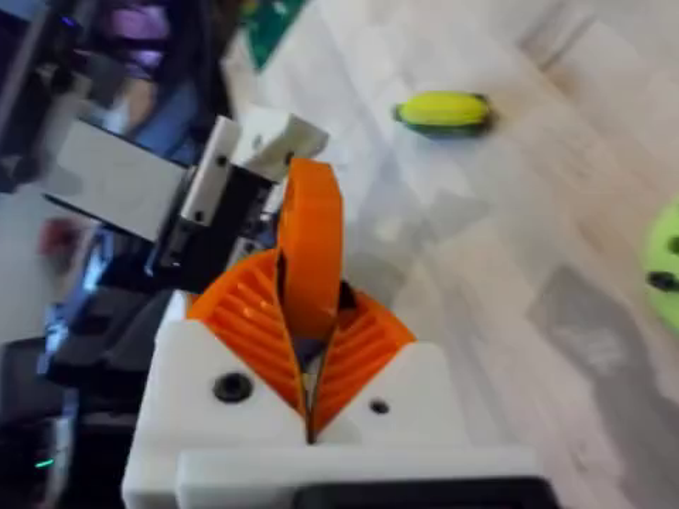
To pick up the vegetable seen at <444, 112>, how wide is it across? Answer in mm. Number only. 37
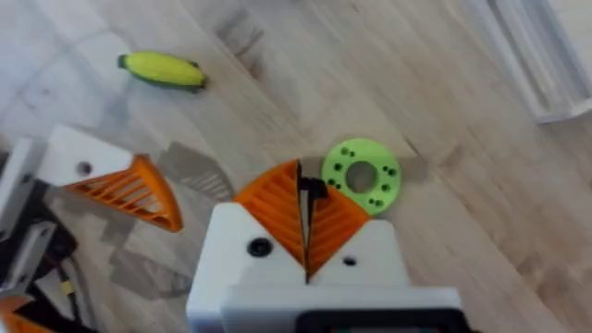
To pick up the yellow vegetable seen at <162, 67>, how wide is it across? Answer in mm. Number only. 36
